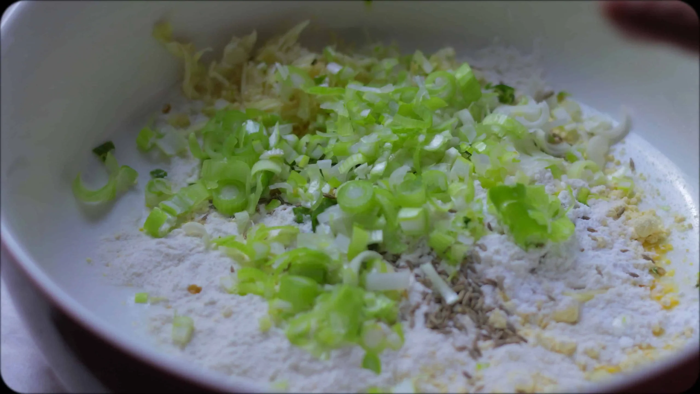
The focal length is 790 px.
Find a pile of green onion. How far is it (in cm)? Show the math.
Pixel: (361, 173)
Opposite edges: (80, 186), (626, 177)
Apparent size = sqrt((626 - 80)^2 + (186 - 177)^2) = 546 px
Physical size ≈ 14.6 cm
Depth = focal length * physical size / apparent size = 790 * 14.6 / 546 = 21.1 cm
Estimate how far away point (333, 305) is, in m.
0.172
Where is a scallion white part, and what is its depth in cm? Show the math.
Pixel: (439, 284)
Opposite edges: (423, 263), (454, 302)
Apparent size = sqrt((454 - 423)^2 + (302 - 263)^2) = 50 px
Physical size ≈ 1.1 cm
Depth = focal length * physical size / apparent size = 790 * 1.1 / 50 = 17.4 cm
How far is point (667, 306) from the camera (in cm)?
18.6
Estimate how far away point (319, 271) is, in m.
0.184
